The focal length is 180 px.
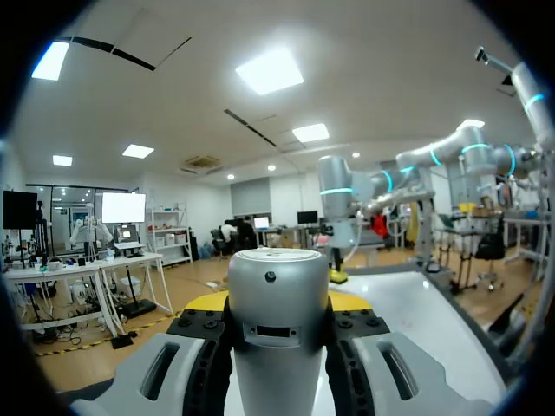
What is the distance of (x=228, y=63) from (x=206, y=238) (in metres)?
4.833

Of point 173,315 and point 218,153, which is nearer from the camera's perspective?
point 173,315

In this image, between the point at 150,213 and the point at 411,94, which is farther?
the point at 150,213

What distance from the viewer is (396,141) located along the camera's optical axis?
3.356 meters

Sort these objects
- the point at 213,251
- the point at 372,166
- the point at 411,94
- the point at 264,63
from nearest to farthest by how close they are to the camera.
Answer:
the point at 264,63
the point at 411,94
the point at 372,166
the point at 213,251

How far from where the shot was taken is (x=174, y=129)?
2.432 meters

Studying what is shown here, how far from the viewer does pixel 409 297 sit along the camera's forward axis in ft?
1.377

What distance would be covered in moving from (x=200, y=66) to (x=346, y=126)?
2.631m

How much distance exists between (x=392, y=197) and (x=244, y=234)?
4523 millimetres

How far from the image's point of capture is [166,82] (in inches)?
54.49

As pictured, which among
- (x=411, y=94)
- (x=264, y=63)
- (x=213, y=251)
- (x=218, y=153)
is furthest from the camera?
(x=213, y=251)

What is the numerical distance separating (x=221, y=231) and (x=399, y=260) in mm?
4792

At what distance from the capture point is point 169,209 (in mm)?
4264

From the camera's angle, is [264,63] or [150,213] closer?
[264,63]

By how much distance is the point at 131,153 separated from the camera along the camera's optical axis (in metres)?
2.663

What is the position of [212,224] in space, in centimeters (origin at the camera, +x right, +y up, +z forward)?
(-215.9, -32.7, 547.8)

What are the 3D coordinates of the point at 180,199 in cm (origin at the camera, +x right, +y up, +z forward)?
(-288.9, 42.2, 469.1)

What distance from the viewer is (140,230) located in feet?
12.699

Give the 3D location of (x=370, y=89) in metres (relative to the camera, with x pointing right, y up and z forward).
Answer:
(1.206, 1.697, 1.855)

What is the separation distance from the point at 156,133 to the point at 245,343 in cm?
344.4

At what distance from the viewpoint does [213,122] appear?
252.4 cm

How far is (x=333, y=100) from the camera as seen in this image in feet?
7.272

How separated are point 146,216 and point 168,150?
6.230 ft
